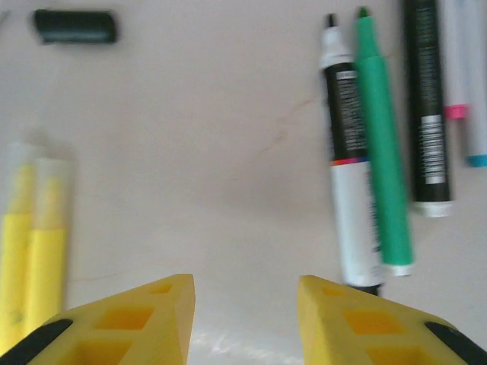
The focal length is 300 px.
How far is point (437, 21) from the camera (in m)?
0.129
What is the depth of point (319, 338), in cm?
7.0
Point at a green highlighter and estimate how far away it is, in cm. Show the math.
Pixel: (388, 179)
Endpoints: (369, 143), (397, 139)
Size in pixels = sqrt((397 - 369)^2 + (143 - 139)^2) = 28 px
Actual size: about 1.2 cm
Distance from the camera = focal length * actual size / size in pixels = 300 * 1.2 / 28 = 12.9 cm
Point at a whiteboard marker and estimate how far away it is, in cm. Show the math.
Pixel: (351, 165)
Endpoints: (333, 157), (367, 153)
Size in pixels = sqrt((367 - 333)^2 + (157 - 153)^2) = 34 px
Actual size: about 1.5 cm
Distance from the camera = focal length * actual size / size in pixels = 300 * 1.5 / 34 = 13.2 cm
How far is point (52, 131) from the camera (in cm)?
15.7
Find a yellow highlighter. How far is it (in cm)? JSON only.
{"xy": [44, 293], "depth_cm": 14.6}
